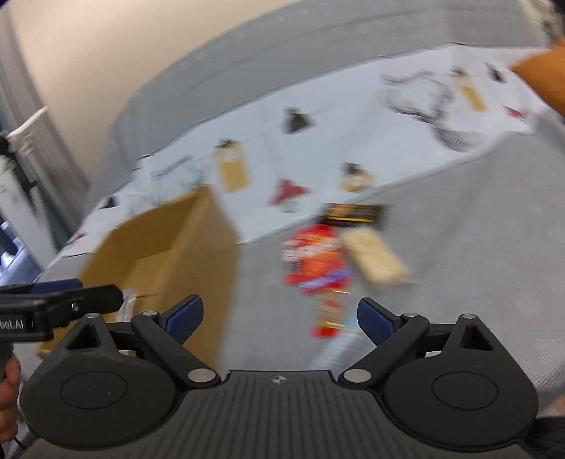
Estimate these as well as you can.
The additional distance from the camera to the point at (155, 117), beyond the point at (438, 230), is 30.7 cm.
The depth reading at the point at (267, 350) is 30.1 cm.
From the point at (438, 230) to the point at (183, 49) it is 88.4 cm.
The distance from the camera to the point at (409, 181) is 43.5 cm.
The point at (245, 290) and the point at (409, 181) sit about 34.5 cm from each other.
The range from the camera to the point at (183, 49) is 66.3 cm.
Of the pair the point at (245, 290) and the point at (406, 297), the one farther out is the point at (245, 290).
